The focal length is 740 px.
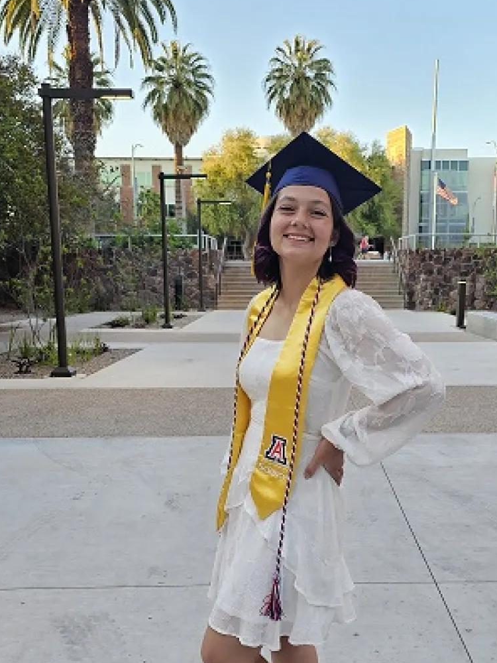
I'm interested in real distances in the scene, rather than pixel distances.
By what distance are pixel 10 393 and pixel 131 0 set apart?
62.1 feet

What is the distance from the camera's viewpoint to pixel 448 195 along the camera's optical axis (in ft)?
119

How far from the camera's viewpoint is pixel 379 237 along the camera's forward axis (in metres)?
57.7

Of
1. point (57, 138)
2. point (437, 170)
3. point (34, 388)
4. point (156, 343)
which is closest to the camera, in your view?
point (34, 388)

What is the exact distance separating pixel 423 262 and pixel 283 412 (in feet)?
79.6

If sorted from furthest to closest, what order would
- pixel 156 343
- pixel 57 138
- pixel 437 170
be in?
1. pixel 437 170
2. pixel 57 138
3. pixel 156 343

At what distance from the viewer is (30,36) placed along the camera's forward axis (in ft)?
82.7

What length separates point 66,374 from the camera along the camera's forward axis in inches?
411

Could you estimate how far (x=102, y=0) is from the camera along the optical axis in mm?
24597

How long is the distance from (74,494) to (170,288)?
2253cm

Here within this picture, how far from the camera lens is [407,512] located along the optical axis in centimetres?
454

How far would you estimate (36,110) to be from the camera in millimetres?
18790

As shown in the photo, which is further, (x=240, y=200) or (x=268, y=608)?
(x=240, y=200)

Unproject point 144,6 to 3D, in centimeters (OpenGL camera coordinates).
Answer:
(-333, 1041, -2513)

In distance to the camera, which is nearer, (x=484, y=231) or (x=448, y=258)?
(x=448, y=258)

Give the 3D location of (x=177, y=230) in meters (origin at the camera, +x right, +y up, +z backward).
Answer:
(-3.10, 4.39, -33.17)

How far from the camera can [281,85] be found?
46523 millimetres

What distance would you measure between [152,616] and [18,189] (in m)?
12.6

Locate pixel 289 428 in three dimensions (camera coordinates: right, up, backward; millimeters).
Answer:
(107, -252, -1892)

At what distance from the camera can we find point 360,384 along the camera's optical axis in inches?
73.7

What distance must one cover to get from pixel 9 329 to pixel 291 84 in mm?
32764

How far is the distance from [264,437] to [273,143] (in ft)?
191
